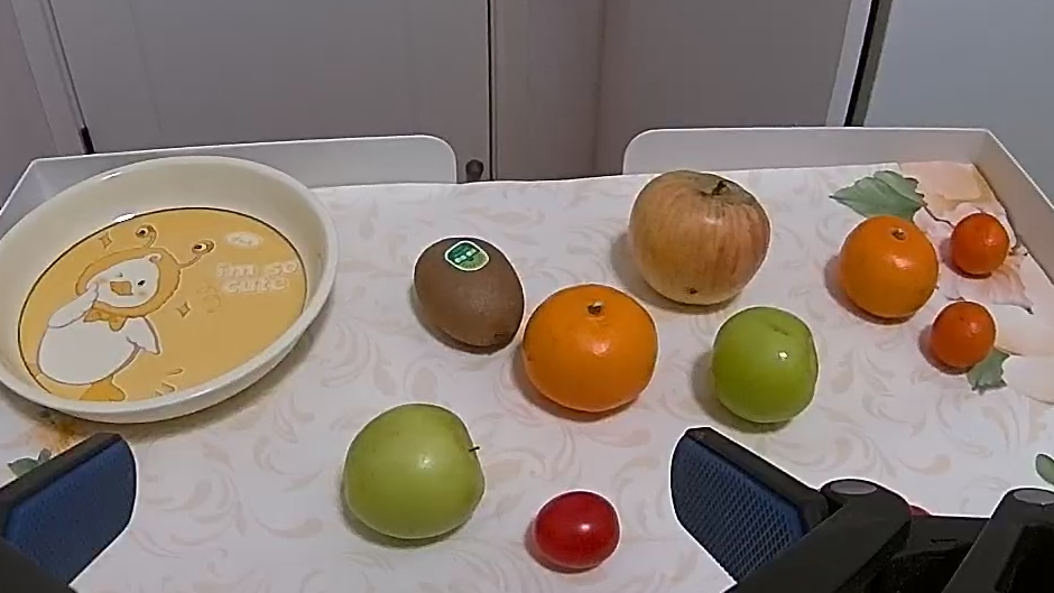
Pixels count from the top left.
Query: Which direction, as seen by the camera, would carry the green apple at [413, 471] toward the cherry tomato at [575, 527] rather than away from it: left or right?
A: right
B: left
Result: A
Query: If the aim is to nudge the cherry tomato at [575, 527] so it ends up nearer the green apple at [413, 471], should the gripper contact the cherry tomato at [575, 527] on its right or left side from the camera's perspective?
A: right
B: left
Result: A
